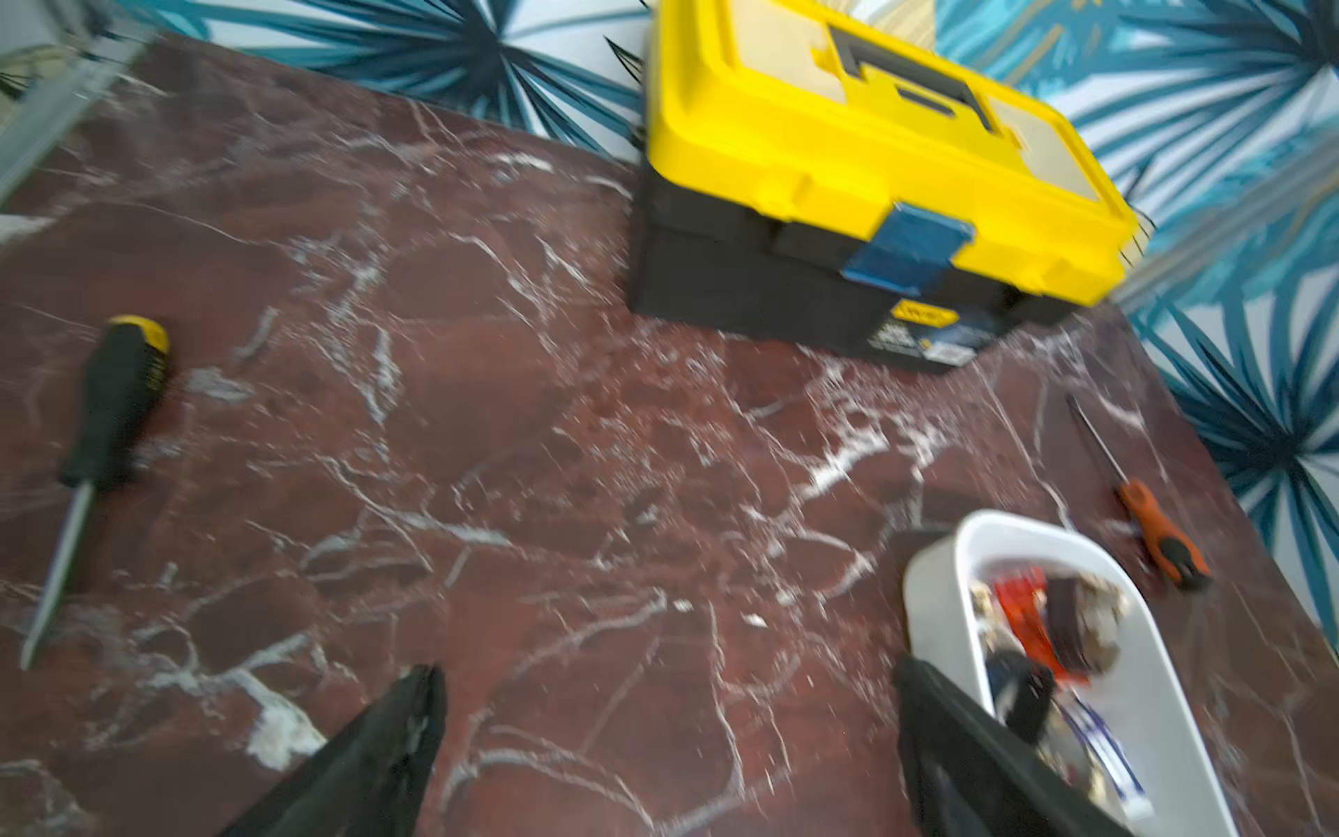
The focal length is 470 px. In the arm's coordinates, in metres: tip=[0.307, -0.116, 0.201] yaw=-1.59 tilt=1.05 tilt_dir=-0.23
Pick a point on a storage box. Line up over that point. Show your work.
Storage box: pixel (876, 207)
Going straight down, the gripper lands at: (545, 706)
Offset right in the picture ~ 0.144 m
Offset up in the picture ~ 0.241 m
Picture right, in the arm's axes = (cos(yaw), sin(yaw)) = (cos(-1.59), sin(-1.59)) = (-0.019, -1.000)
Picture up, in the arm's axes = (-sin(yaw), cos(yaw)) = (1.000, -0.019)
Move = offset right * picture right + offset up * picture up = 0.144 * (-0.019, -1.000) + 0.241 * (1.000, -0.019) = (0.238, -0.149) m
Goal = tip + move = (0.307, -0.116) + (0.238, -0.149) = (0.545, -0.265) m
Length of the move = sqrt(0.238**2 + (-0.149)**2) = 0.281 m
Lined up before moving (within 0.02 m)? 0.281 >= 0.02, so no
